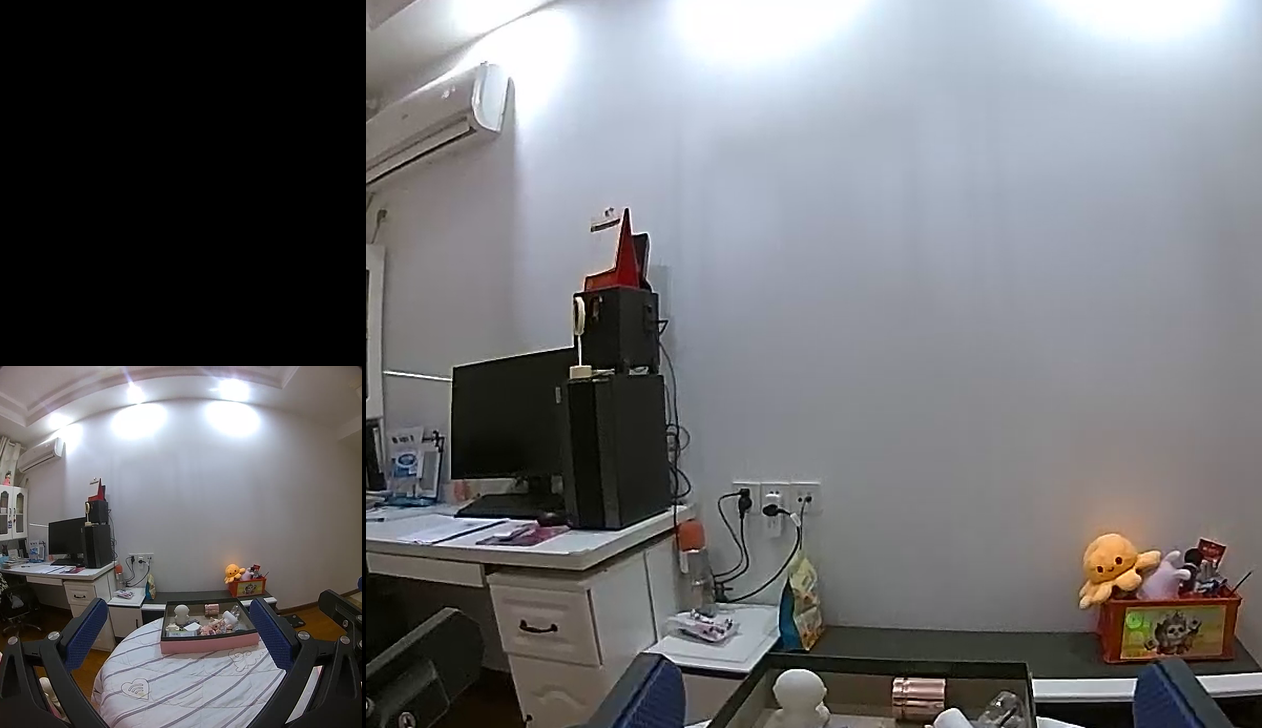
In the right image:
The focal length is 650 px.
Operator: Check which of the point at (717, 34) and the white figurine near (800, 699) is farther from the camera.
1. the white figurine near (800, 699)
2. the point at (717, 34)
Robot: 2
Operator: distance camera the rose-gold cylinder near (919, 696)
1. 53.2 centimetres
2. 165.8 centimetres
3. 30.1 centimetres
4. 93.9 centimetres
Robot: 1
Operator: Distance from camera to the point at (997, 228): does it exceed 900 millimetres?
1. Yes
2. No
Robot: 1
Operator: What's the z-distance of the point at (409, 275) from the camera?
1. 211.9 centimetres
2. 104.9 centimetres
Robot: 1
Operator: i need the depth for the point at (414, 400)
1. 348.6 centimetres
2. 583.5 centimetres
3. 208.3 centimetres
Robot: 3
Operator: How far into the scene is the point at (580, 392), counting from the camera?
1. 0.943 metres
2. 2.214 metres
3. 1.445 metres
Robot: 3
